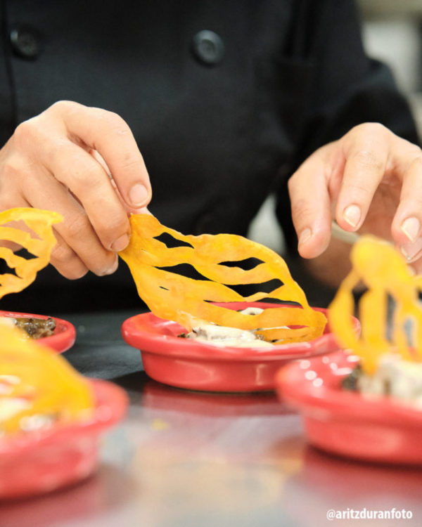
Let's figure out how wide the yellow crisp garnish at [215, 282] is. Give it in cm. Format: JSON
=> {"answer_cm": 6.2}
Give the 3D distance separating the red ceramic dish at [210, 357] and the yellow crisp garnish at [215, 282]. Give it in cm. Format: JSON
=> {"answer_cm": 10.2}
I'm curious how long the yellow crisp garnish at [215, 282] is. Give it in cm. Format: JSON
=> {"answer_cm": 12.9}
How far is the red ceramic dish at [210, 357] from where the picture was taken (cm)? Format: JSON
=> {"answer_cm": 56.0}
If I'm looking through this camera, how far away is the yellow crisp garnish at [215, 282] (cm)? Format: JSON
=> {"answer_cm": 65.5}
